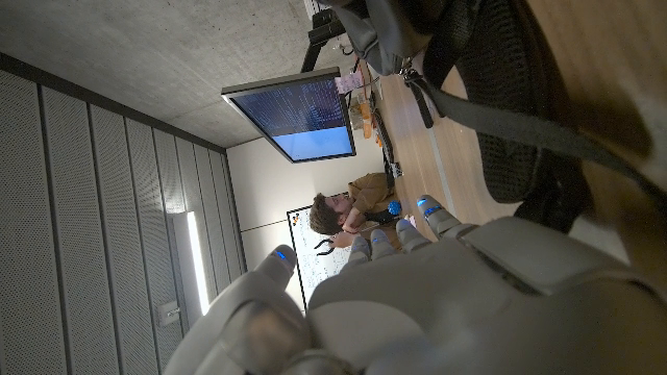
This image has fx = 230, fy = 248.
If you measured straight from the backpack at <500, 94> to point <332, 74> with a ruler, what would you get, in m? about 0.615m
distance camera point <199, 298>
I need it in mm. about 1654mm
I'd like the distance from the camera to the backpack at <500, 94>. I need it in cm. about 11.8cm
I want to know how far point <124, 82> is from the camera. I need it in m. about 1.396m
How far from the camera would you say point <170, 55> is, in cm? about 128.0cm
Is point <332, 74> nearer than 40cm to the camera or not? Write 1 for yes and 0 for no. 0
